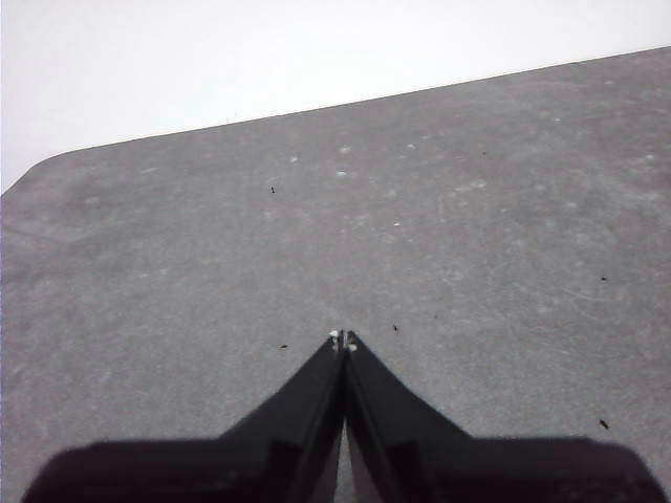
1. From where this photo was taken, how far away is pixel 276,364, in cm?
About 30.0 cm.
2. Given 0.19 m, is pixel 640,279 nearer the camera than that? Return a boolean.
false
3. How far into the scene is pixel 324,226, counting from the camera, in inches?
Its depth is about 17.2 in.
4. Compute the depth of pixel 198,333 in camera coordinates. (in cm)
I'd say 33.4 cm.
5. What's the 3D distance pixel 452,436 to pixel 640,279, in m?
It comes to 0.304 m.
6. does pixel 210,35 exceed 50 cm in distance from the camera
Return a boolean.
true
